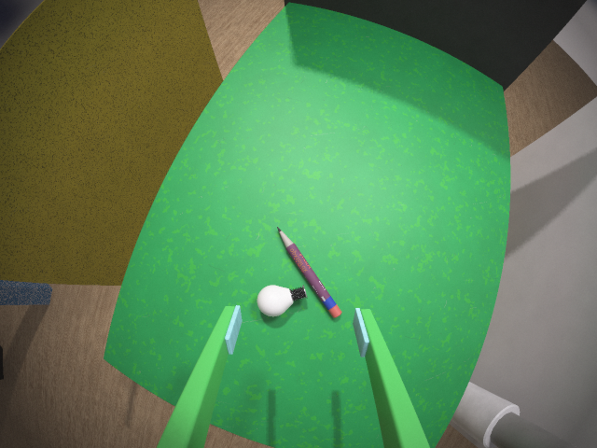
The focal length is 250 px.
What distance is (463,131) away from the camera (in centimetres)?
34.9

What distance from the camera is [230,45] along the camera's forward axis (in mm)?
1264

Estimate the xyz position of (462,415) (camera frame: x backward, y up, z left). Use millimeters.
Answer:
(-300, -352, -301)

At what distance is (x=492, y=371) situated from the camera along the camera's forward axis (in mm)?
395

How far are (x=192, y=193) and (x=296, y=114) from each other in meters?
0.184

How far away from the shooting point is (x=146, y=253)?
29.9 cm

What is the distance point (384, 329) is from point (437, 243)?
0.135 m

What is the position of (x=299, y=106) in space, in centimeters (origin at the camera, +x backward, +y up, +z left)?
(-34.7, 17.3, -0.2)

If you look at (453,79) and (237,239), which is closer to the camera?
(237,239)

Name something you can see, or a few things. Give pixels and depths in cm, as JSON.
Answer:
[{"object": "bulb", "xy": [278, 299], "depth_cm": 25.9}, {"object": "marker", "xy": [311, 276], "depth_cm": 28.5}]

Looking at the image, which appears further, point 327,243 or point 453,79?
point 453,79

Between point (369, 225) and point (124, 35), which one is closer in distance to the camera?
point (369, 225)

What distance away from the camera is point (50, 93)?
0.804ft

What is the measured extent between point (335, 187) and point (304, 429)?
0.325m

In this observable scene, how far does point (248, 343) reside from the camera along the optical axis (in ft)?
0.916

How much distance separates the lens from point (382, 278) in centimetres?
29.8

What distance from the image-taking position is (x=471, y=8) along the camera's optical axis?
0.267 meters

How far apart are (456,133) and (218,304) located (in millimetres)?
443
